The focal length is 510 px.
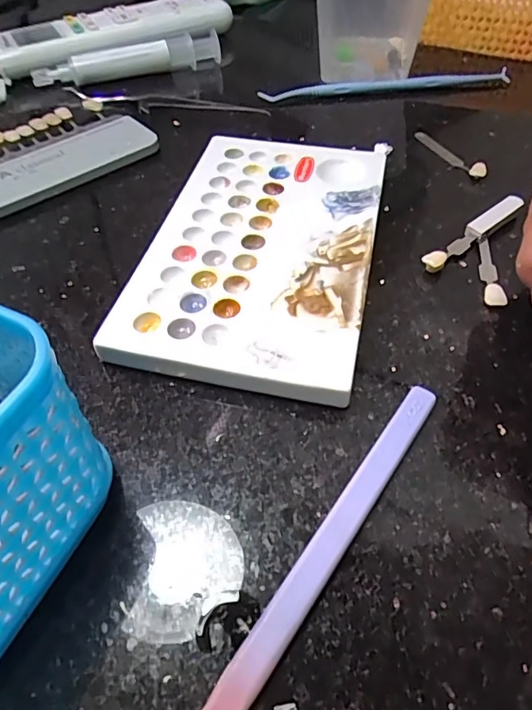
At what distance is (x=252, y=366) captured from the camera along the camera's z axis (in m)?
0.175

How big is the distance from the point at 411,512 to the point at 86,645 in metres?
0.097

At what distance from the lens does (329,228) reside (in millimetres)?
223

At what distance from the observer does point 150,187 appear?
0.885ft

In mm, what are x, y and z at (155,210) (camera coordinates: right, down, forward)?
(-56, -73, 256)

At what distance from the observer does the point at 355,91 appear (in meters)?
0.327

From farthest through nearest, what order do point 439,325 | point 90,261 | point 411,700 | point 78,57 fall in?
point 78,57 → point 90,261 → point 439,325 → point 411,700

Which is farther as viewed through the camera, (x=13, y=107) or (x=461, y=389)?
(x=13, y=107)

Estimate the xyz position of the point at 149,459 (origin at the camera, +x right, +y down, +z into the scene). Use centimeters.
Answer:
(-3.8, 3.4, 16.5)

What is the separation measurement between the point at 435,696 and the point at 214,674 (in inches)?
2.14

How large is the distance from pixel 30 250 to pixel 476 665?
0.768 feet

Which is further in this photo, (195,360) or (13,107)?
(13,107)

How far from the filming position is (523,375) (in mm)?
184

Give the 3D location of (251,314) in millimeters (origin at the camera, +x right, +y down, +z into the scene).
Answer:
(-6, -15, 191)

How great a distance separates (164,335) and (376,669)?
0.402 ft

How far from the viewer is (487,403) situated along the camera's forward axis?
177 mm

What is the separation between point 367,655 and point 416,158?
0.248m

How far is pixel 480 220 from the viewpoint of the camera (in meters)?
0.232

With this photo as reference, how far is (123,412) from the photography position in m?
0.177

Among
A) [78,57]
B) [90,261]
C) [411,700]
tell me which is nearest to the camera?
[411,700]

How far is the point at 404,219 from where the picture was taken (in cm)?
24.4

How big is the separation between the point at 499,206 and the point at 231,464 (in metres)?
0.177

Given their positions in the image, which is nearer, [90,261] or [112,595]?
[112,595]
